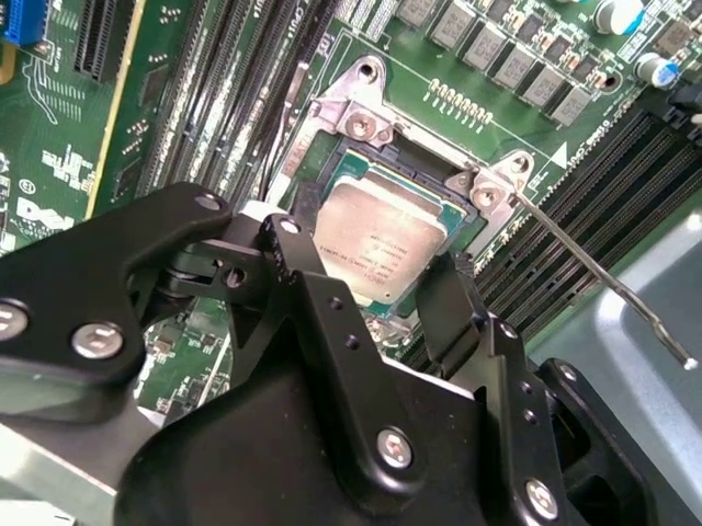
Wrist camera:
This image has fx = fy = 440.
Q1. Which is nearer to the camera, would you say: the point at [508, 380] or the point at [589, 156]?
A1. The point at [508, 380].

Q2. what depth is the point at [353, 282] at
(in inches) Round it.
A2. 6 inches from the camera.

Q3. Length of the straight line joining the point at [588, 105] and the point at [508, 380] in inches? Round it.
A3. About 3 inches, straight-line.

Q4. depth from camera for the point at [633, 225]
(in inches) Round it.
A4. About 6 inches from the camera.

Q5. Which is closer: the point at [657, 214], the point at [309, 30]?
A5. Closer: the point at [309, 30]

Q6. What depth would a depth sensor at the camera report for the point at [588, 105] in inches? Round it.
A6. The depth is 5 inches.

